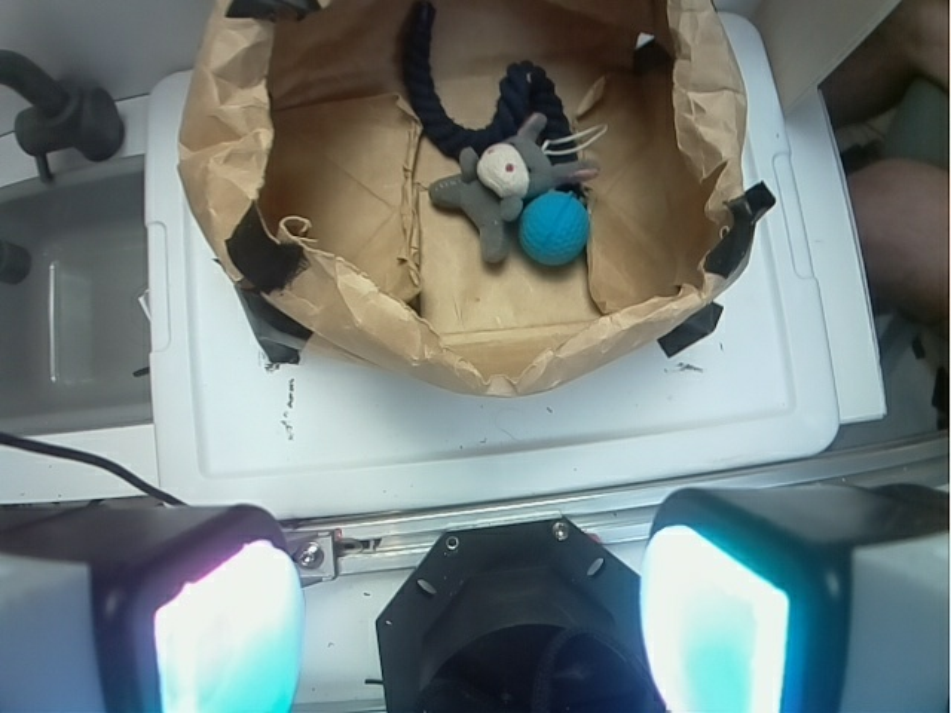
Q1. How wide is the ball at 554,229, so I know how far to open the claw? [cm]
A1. 3.8

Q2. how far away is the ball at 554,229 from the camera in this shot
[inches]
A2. 10.4

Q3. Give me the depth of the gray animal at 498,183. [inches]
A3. 10.1

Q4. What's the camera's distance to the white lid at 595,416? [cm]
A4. 28.8

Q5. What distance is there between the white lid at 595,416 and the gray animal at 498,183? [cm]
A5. 14.3

